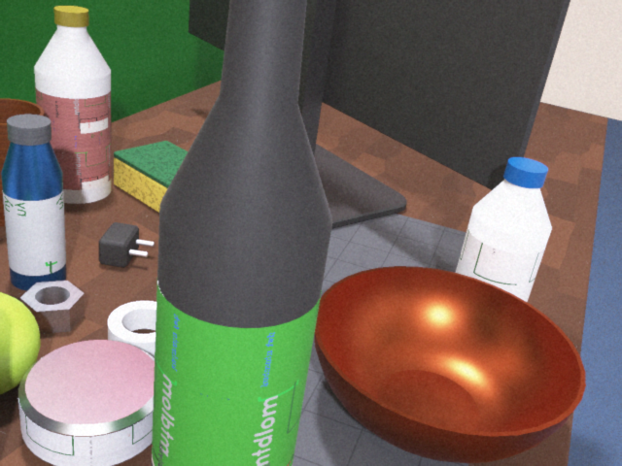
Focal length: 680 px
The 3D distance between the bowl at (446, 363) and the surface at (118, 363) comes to 24.3 centimeters.
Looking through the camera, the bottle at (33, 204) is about 50.6 centimeters away.
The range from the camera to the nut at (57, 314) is 49.3 centimeters.
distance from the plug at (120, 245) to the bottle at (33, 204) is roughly 8.9 centimeters
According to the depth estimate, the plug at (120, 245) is 57.6 centimeters from the camera.
